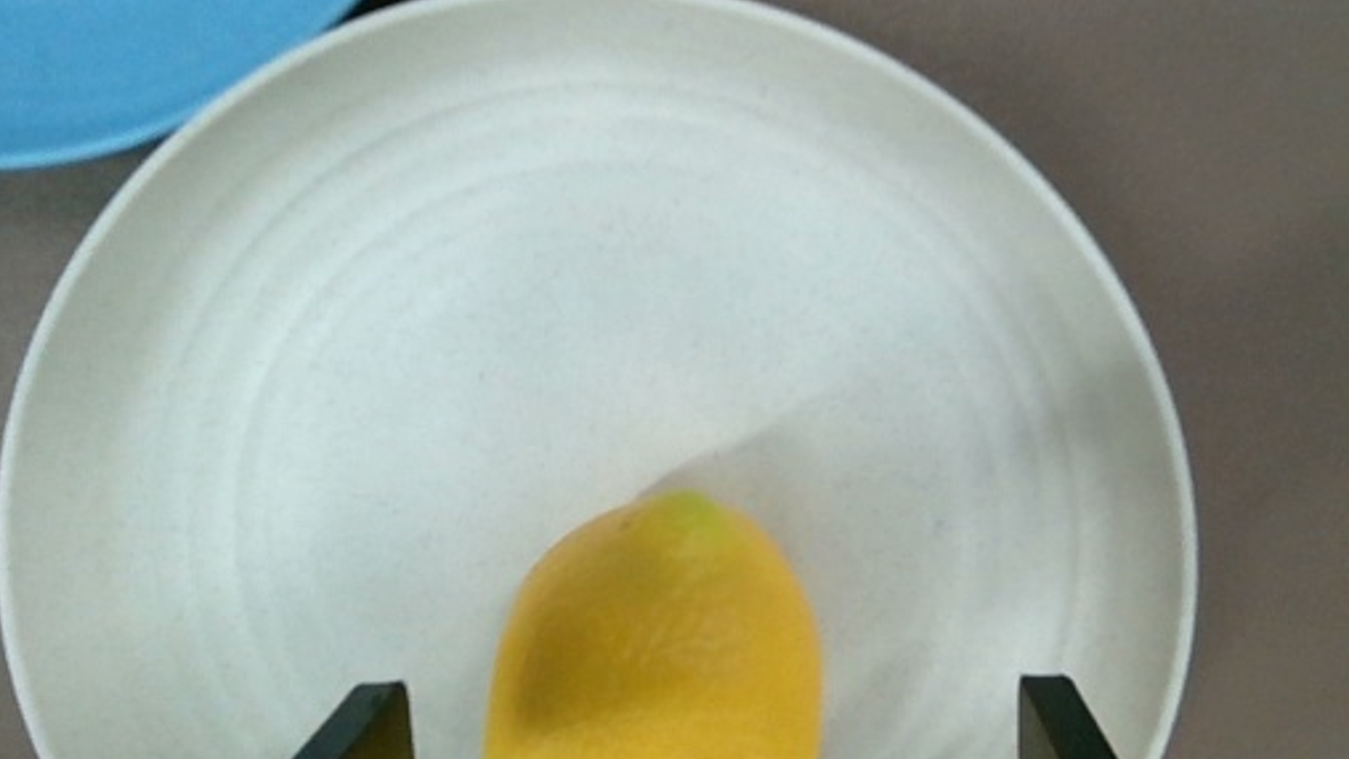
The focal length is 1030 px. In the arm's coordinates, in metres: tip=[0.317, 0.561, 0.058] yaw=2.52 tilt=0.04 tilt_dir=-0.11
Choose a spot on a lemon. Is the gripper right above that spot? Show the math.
Lemon: pixel (654, 731)
Spot straight below the gripper: (717, 696)
Gap right in the image ≈ -0.009 m
Gap up in the image ≈ -0.003 m
Image right, in the arm's axes = (cos(yaw), sin(yaw)) = (cos(2.52), sin(2.52)) = (-0.813, 0.582)
Image up, in the arm's axes = (-sin(yaw), cos(yaw)) = (-0.582, -0.813)
Move = gap right × image right + gap up × image up = -0.009 × (-0.813, 0.582) + (-0.003) × (-0.582, -0.813) = (0.009, -0.003) m
Target = tip + move = (0.317, 0.561) + (0.009, -0.003) = (0.326, 0.558) m
Length of the move = √(0.009² + (-0.003)²) = 0.009 m
Lined up (within 0.02 m)? 0.009 < 0.02, so yes
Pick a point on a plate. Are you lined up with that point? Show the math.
Plate: pixel (460, 346)
Spot straight below the gripper: (717, 696)
Gap right in the image ≈ -0.052 m
Gap up in the image ≈ 0.051 m
Image right, in the arm's axes = (cos(yaw), sin(yaw)) = (cos(2.52), sin(2.52)) = (-0.813, 0.582)
Image up, in the arm's axes = (-sin(yaw), cos(yaw)) = (-0.582, -0.813)
Move = gap right × image right + gap up × image up = -0.052 × (-0.813, 0.582) + 0.051 × (-0.582, -0.813) = (0.013, -0.072) m
Target = tip + move = (0.317, 0.561) + (0.013, -0.072) = (0.330, 0.489) m
Length of the move = √(0.013² + (-0.072)²) = 0.073 m
Lined up (within 0.02 m)? 0.073 ≥ 0.02, so no
